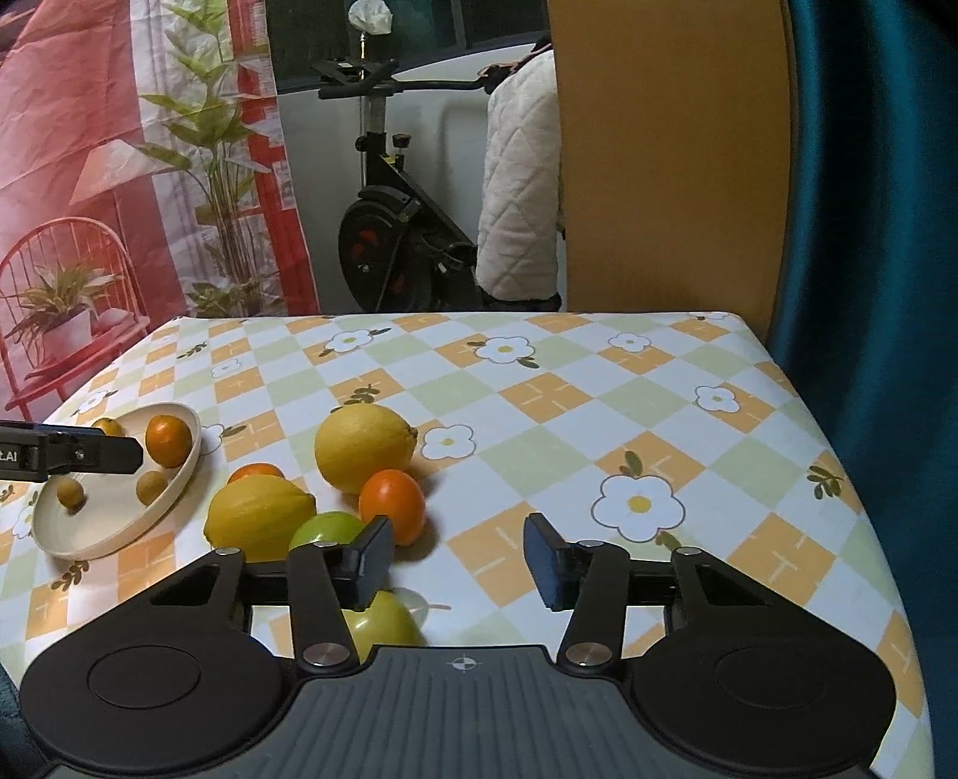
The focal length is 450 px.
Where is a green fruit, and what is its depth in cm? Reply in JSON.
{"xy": [330, 525], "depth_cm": 21.1}
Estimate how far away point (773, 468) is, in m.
0.25
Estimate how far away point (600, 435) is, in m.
0.31
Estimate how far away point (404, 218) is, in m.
1.18
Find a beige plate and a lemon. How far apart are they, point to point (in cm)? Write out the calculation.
Beige plate: pixel (114, 518), depth ≈ 28.1 cm
Lemon: pixel (364, 439), depth ≈ 25.6 cm
Gap across the image ≈ 24.0 cm
Depth gap = 28.1 - 25.6 = 2.5 cm
Distance = sqrt(gap across the image^2 + depth gap^2) = sqrt(24.0^2 + 2.5^2) = 24.1 cm
